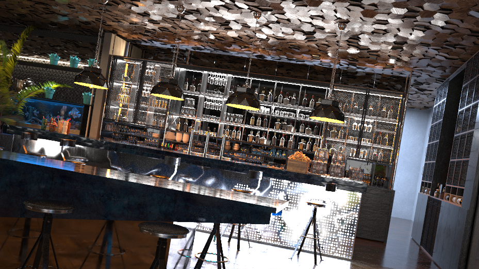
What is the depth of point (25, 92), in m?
11.230
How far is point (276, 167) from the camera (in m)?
7.117
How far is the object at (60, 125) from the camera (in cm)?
808.4
